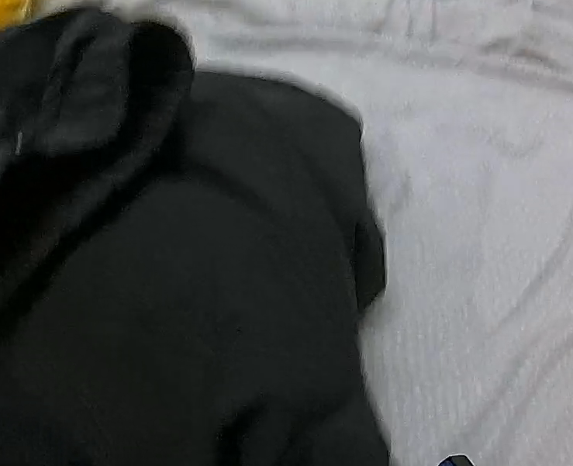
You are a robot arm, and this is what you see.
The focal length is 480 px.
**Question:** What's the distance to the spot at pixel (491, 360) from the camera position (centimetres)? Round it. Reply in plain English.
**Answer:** The z-distance from the camera to the spot at pixel (491, 360) is 17 centimetres.

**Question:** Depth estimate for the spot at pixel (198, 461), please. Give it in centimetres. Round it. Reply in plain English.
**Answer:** Along the camera's viewing axis, the spot at pixel (198, 461) is 9 centimetres out.

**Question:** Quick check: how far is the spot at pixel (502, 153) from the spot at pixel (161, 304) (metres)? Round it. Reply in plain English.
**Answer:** distance from the spot at pixel (502, 153) to the spot at pixel (161, 304) is roughly 0.24 metres

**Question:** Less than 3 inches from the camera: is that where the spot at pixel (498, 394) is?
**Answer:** No.

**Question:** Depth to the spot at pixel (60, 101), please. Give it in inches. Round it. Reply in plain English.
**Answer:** From the lens, the spot at pixel (60, 101) is about 5 inches away.

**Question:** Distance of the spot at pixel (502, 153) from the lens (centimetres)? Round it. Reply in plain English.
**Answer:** The spot at pixel (502, 153) appears at a camera distance of 28 centimetres.

